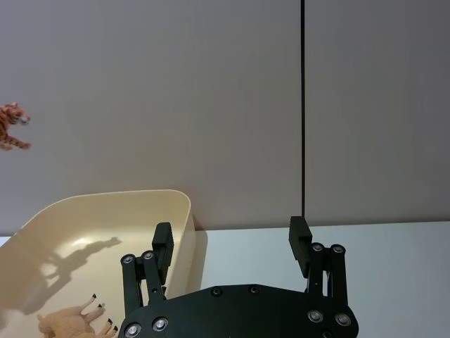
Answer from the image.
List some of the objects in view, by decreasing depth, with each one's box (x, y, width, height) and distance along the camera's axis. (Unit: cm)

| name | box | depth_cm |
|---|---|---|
| beige plastic bin | [0, 190, 195, 148] | 44.1 |
| tan toy animal | [37, 294, 81, 44] | 31.3 |

